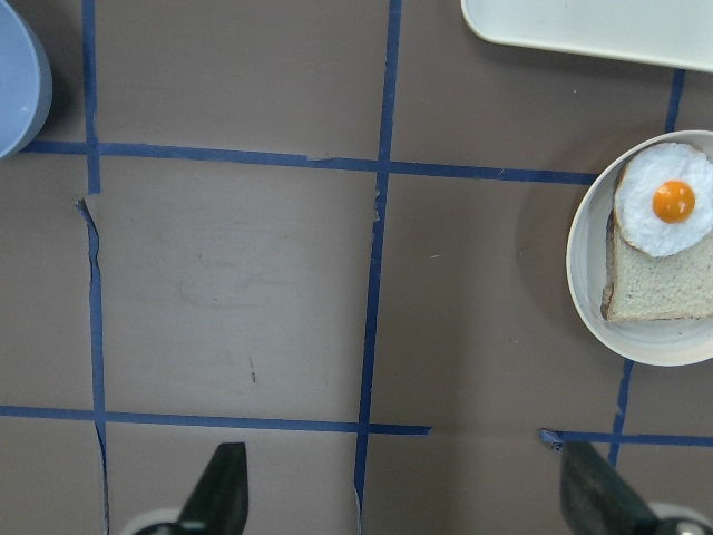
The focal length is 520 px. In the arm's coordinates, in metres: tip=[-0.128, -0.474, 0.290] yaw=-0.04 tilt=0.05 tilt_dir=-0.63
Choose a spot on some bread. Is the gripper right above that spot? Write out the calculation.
Bread: pixel (647, 287)
Spot straight below the gripper: (362, 287)
Error right in the picture: about 0.243 m
Error up in the picture: about -0.004 m
Picture right, in the arm's axes = (cos(yaw), sin(yaw)) = (cos(-0.04), sin(-0.04)) = (0.999, -0.040)
Picture up, in the arm's axes = (-sin(yaw), cos(yaw)) = (0.040, 0.999)
Move = error right * picture right + error up * picture up = 0.243 * (0.999, -0.040) + (-0.004) * (0.040, 0.999) = (0.243, -0.014) m
New position = tip + move = (-0.128, -0.474) + (0.243, -0.014) = (0.115, -0.488) m
Length of the move = sqrt(0.243^2 + (-0.014)^2) = 0.243 m
Lined up (within 0.02 m)? 0.243 >= 0.02, so no
